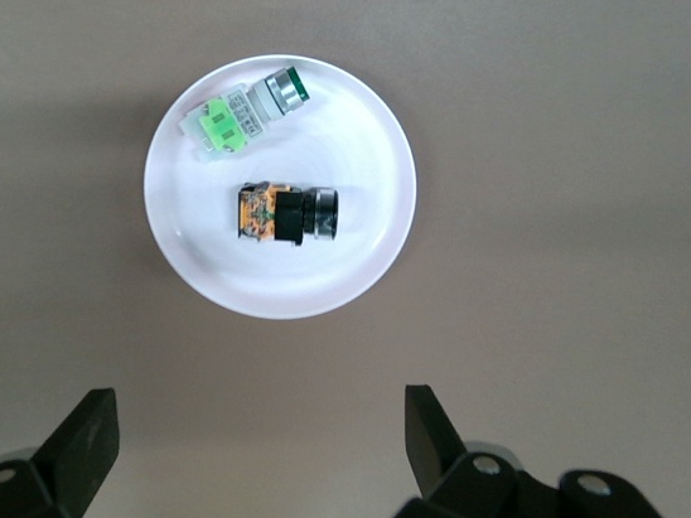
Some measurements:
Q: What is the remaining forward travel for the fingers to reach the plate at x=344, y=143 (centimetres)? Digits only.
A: 18.5
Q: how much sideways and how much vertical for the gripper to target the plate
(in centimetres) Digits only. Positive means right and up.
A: [+4.9, +9.0]
